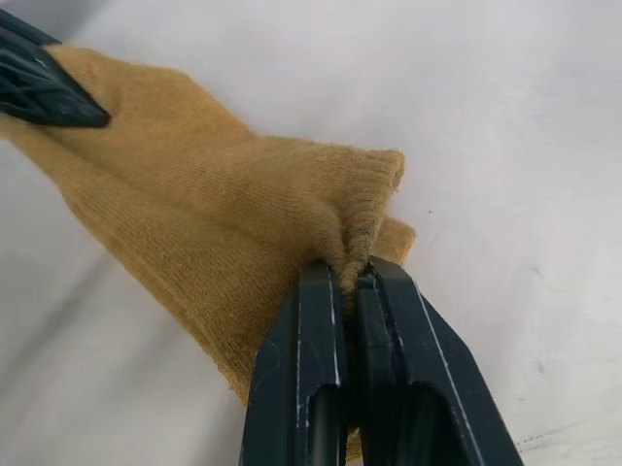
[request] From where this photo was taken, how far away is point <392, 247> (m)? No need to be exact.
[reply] about 0.12 m
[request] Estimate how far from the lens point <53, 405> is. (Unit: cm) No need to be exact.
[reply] about 13 cm
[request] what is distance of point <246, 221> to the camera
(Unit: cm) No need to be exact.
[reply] about 11 cm
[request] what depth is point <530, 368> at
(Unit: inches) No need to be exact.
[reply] about 5 in
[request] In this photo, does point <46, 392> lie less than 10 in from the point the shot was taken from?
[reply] yes
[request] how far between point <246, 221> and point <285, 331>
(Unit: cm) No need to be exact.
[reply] about 5 cm
